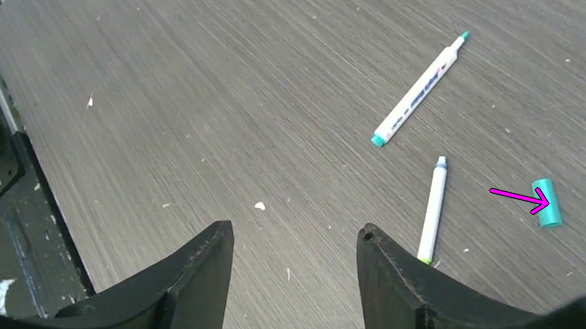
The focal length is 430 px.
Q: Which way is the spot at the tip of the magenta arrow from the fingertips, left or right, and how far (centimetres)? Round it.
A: right 16 cm
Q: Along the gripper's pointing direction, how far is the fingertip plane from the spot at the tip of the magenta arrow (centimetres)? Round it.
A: 8 cm
